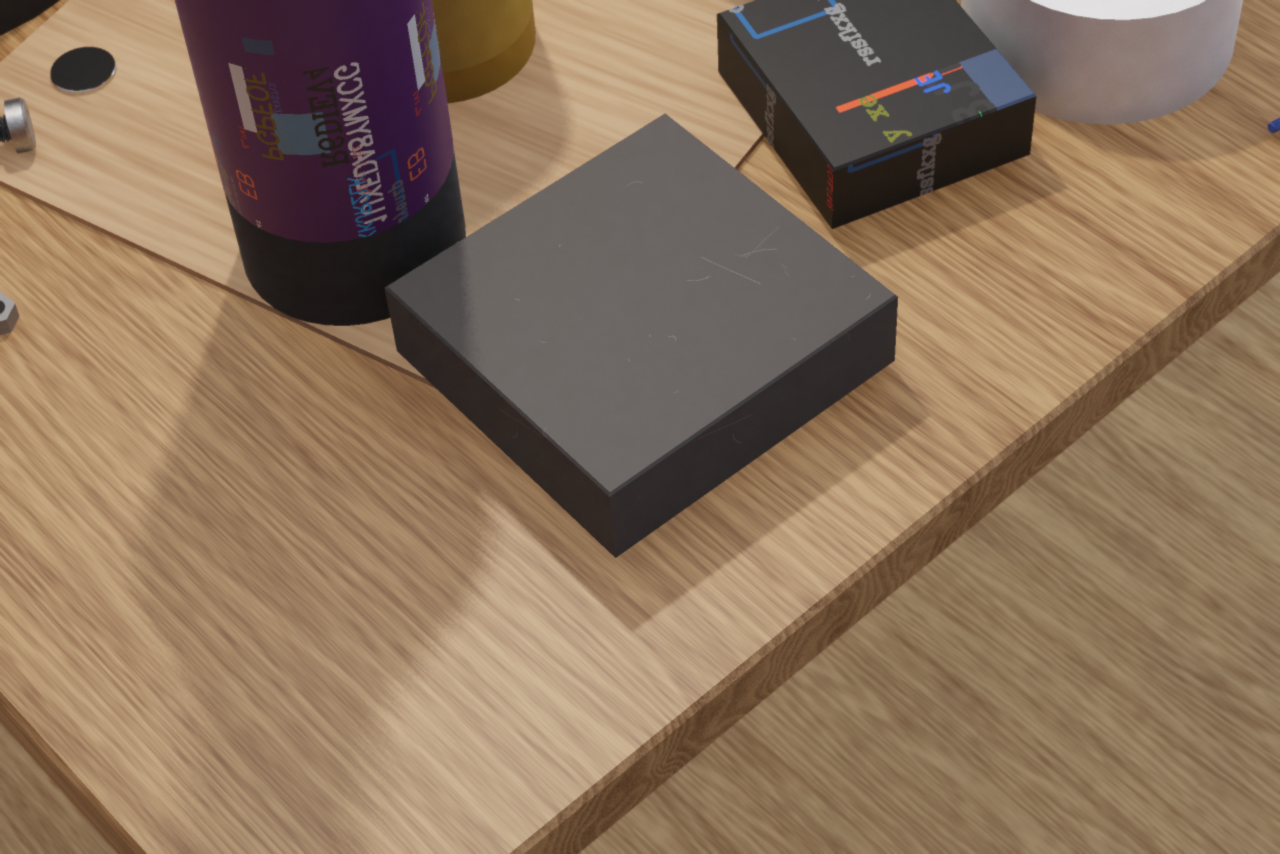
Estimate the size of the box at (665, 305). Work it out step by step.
Real span ≈ 12.1 cm
Edge pixels: (485, 433), (793, 215)
Span in the image = √((793 - 485)² + (433 - 215)²) = 377 px
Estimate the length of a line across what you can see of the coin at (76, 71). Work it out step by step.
Real span ≈ 2.4 cm
Edge pixels: (51, 78), (115, 62)
Span in the image = √((115 - 51)² + (78 - 62)²) = 66 px
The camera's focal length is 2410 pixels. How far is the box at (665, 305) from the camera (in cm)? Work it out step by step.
Depth = focal length · real span / span in the image = 2410 · 12.1 / 377 = 77.4 cm
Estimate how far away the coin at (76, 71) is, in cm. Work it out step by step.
Depth = focal length · real span / span in the image = 2410 · 2.4 / 66 = 87.6 cm
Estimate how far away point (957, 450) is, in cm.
75.0
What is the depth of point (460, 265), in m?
0.762
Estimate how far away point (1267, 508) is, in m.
1.743
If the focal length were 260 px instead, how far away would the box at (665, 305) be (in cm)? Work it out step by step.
Depth = focal length · real span / span in the image = 260 · 12.1 / 377 = 8.3 cm
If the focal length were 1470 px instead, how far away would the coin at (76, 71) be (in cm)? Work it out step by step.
Depth = focal length · real span / span in the image = 1470 · 2.4 / 66 = 53.5 cm
